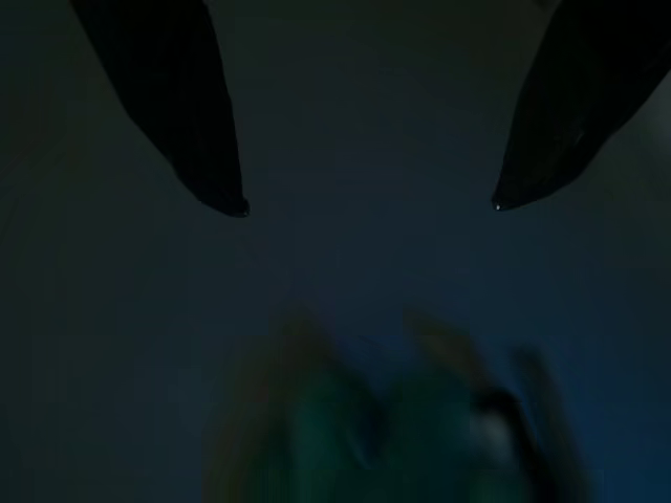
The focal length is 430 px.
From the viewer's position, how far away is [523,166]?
0.297 ft

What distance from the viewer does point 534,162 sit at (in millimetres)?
84
